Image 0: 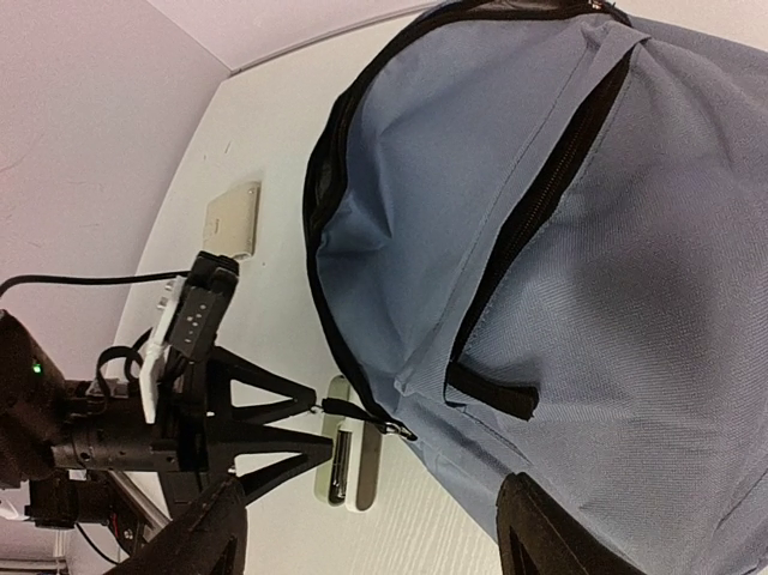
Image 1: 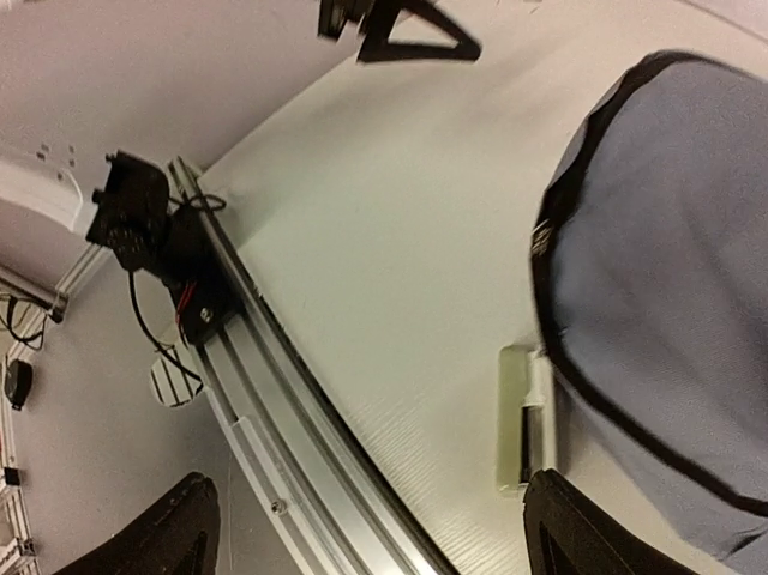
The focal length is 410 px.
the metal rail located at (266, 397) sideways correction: Left 0.096 metres
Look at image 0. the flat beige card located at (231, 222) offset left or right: Left 0.176 metres
